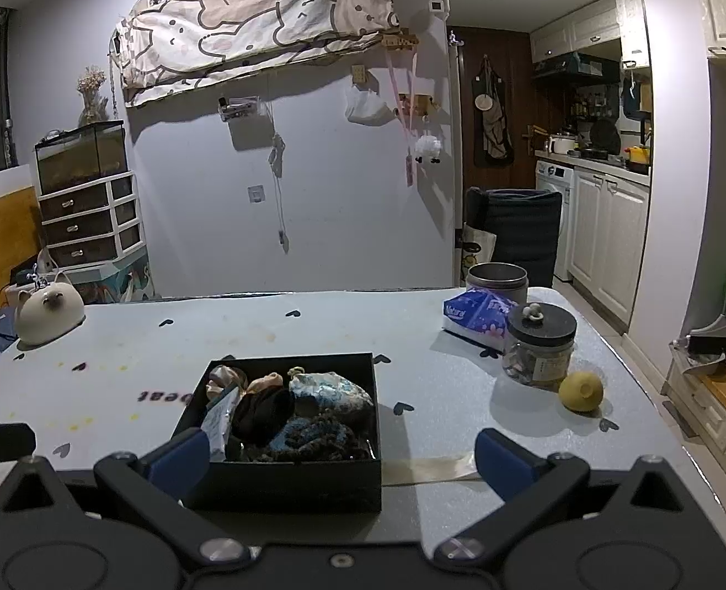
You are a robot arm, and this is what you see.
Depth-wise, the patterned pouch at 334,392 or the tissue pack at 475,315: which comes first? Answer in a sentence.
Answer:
The nearer one is the patterned pouch.
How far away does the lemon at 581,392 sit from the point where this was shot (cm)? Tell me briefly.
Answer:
44.3 centimetres from the camera.
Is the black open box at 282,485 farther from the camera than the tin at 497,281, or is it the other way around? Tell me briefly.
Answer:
Probably the tin.
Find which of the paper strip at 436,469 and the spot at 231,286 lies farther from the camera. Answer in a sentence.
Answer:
The more distant is the spot at 231,286.
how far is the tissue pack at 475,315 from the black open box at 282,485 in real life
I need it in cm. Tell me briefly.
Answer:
Around 40.0 centimetres.
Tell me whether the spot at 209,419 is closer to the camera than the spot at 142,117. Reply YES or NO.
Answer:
YES
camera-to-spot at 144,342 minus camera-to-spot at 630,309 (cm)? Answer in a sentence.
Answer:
That's about -123.2 centimetres.
